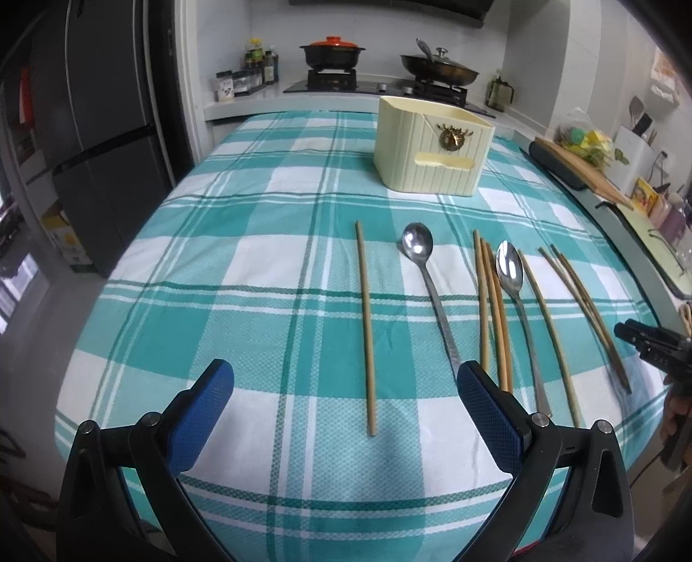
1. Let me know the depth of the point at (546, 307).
23.0cm
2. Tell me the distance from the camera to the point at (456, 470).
13.7cm
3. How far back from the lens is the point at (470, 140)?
30.2cm
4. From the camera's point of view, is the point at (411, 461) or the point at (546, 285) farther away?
The point at (546, 285)
